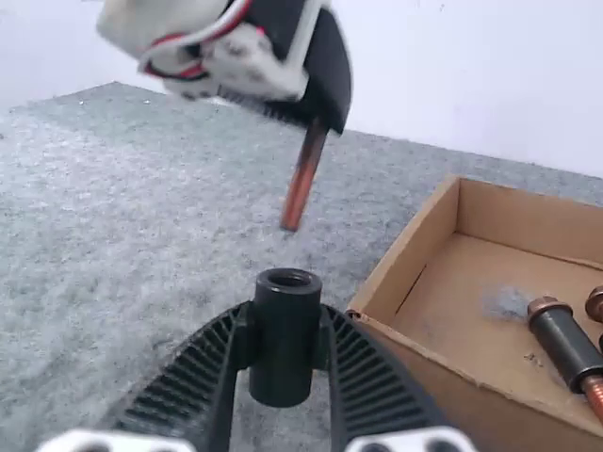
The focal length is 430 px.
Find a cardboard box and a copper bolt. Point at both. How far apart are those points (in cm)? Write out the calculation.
Cardboard box: pixel (480, 239), depth ~ 26.7 cm
Copper bolt: pixel (311, 153), depth ~ 18.0 cm
Difference across the image ~ 11.6 cm
Depth difference = 26.7 - 18.0 = 8.7 cm
Straight-line distance = sqrt(difference across the image**2 + depth difference**2) = sqrt(11.6**2 + 8.7**2) = 14.5 cm
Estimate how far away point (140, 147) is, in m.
0.416
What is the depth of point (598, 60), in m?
0.325
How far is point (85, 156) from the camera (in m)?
0.401
